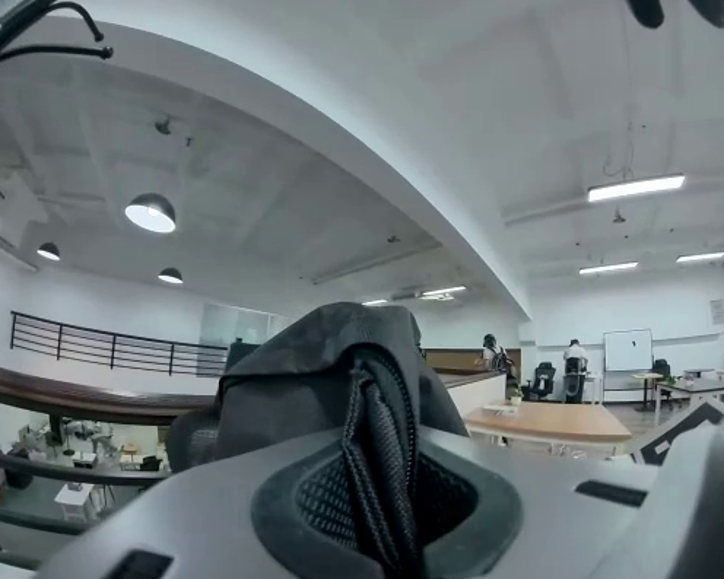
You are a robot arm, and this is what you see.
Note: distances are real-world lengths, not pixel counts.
Question: What distance is there between point 578,295 and point 402,133? No need to be exact.
Answer: 5.5 metres

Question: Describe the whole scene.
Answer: A dark bag with a strap sits up close on a grey surface, in a large white room with a curved arch overhead. To the left, a railing overlooks a lower floor with tables, under dome-shaped hanging lamps. To the right are desks, office chairs, a whiteboard and a couple of people in the background.

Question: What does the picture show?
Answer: A wide-angle view of a bright office-like room with a mezzanine, with a dark fabric bag on a grey surface in the foreground.

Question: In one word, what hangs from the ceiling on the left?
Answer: Lamps

Question: Now find how far point 291,210 is from the bag near 304,371. No need to be exact.
Answer: 3.9 metres

Question: Now find how far point 297,129 is from point 572,299. No need to be exact.
Answer: 6.1 metres

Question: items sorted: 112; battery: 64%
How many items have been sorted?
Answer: 112 items have been sorted.

Question: How much distance separates the camera from point 407,149? No need to be exact.
Answer: 1.3 metres

